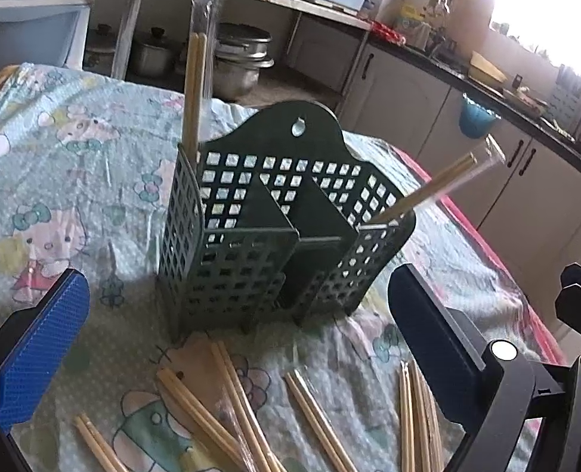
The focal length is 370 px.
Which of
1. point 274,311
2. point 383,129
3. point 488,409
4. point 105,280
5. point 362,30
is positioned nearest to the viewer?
point 488,409

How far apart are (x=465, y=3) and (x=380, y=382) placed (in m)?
2.022

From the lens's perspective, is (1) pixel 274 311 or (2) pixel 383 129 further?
(2) pixel 383 129

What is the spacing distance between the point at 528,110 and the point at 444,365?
69.41 inches

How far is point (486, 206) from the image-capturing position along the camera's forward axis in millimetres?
1442

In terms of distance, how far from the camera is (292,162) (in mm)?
280

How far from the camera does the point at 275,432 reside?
0.742 ft

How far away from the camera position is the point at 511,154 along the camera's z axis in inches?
51.10

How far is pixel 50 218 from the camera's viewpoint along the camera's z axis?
0.278m

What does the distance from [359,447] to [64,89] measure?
1.886ft

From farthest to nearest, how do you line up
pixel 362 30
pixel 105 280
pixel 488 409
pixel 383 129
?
pixel 383 129 → pixel 362 30 → pixel 105 280 → pixel 488 409

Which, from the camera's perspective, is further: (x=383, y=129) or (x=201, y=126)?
(x=383, y=129)

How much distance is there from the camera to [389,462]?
9.16 inches

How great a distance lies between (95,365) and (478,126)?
146.4 cm

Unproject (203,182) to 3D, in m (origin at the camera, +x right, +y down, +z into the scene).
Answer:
(-0.062, -0.038, 0.256)

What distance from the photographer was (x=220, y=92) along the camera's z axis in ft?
3.163

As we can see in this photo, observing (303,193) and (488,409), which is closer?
(488,409)

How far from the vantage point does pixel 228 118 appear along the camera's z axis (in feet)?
1.875

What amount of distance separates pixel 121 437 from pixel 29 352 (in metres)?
0.155

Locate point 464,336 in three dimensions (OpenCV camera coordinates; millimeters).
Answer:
(42, 25, 79)

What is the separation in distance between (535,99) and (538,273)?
0.812 metres

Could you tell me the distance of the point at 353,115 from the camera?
5.307ft

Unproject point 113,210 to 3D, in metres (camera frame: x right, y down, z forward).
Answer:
(-0.167, -0.021, 0.320)
